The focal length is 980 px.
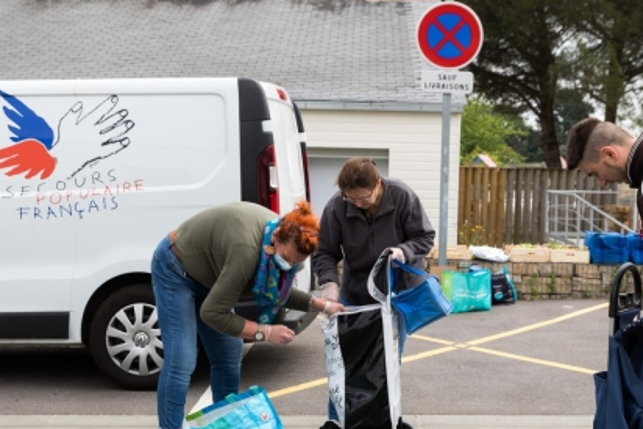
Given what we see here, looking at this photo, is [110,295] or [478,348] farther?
[478,348]

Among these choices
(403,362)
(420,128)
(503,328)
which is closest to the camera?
(403,362)

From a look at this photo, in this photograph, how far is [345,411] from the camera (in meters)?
5.05

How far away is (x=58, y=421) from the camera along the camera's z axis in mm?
6136

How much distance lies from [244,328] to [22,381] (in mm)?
3361

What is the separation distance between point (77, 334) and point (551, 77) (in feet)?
77.3

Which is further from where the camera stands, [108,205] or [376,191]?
[108,205]

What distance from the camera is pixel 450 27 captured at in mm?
9549

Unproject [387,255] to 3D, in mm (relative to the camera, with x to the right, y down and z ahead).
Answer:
(342, 209, 5036)

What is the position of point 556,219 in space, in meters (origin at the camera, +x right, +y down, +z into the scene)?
(4.21, 0.08, 17.41)

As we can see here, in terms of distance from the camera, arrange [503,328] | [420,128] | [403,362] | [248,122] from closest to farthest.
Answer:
[248,122], [403,362], [503,328], [420,128]

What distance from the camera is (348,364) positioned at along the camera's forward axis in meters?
5.05

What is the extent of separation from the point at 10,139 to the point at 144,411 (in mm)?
2057

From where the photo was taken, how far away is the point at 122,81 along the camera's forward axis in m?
6.76

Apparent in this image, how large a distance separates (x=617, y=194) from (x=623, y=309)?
17.9 m

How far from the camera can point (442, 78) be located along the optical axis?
9.60 meters

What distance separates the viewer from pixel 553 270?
11353 millimetres

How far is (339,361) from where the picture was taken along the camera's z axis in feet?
16.6

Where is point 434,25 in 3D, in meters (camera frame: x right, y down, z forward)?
(1.10, -1.83, 9.55)

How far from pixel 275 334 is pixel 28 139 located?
292 centimetres

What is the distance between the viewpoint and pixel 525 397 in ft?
21.7

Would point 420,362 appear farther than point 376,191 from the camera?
Yes

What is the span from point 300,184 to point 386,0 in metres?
12.8
